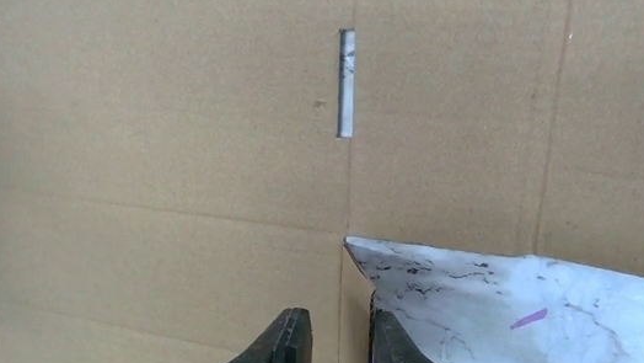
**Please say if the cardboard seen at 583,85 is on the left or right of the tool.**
right

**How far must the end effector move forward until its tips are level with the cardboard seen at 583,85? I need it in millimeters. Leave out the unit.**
39

